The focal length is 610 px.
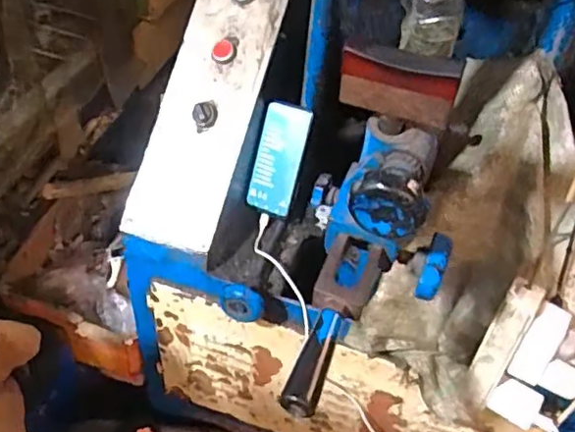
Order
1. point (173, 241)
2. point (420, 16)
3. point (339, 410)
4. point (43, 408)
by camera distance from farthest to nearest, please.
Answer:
point (43, 408) > point (339, 410) > point (173, 241) > point (420, 16)

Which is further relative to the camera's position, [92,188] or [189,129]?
[92,188]

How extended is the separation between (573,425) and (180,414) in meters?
0.67

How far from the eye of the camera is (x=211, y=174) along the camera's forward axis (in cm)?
82.3

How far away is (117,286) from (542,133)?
0.77 meters

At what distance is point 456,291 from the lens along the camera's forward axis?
738 mm

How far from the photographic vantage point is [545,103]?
696 millimetres

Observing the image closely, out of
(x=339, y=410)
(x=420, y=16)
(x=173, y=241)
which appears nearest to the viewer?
(x=420, y=16)

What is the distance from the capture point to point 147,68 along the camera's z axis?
113.9 cm

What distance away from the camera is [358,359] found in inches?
31.53

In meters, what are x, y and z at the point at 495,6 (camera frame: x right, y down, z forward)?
(0.311, -0.314, 0.904)

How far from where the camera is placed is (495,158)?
687 mm

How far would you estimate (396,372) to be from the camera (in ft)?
2.60

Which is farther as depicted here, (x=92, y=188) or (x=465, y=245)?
(x=92, y=188)

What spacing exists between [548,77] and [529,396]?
36.5 cm

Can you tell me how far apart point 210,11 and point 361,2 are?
0.752ft

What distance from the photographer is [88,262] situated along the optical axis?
109.9 cm

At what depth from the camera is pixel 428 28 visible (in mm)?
560

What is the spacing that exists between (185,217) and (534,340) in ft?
1.49

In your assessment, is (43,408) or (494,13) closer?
(494,13)

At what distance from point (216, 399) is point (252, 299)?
0.32 metres

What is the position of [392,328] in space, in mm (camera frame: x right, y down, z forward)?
(127, 136, 732)

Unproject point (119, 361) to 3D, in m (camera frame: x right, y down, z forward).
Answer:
(-0.303, 0.262, 1.094)
